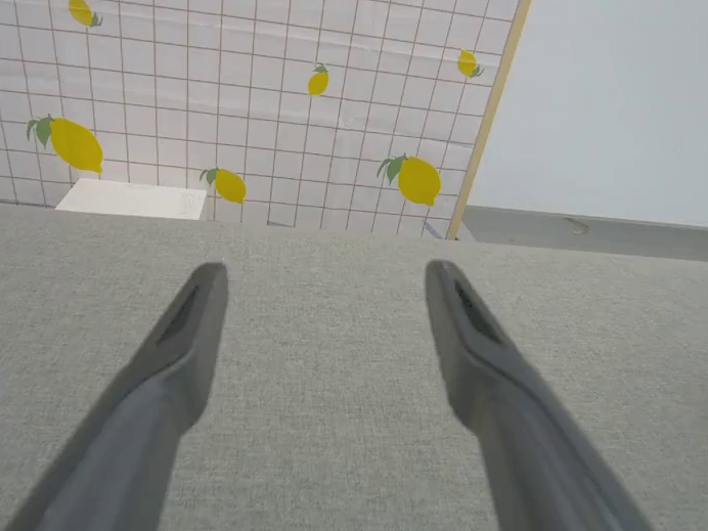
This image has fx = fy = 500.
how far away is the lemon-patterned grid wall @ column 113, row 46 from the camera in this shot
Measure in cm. It's about 70.3 cm away.
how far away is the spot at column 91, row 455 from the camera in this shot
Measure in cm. It's about 6.4 cm away.
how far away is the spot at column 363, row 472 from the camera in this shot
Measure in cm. It's about 20.7 cm away.
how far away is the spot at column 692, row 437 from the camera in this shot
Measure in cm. It's about 26.2 cm away.
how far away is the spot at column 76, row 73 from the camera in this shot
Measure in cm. It's about 71.7 cm away.
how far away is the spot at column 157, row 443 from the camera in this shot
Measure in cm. It's about 7.4 cm away.
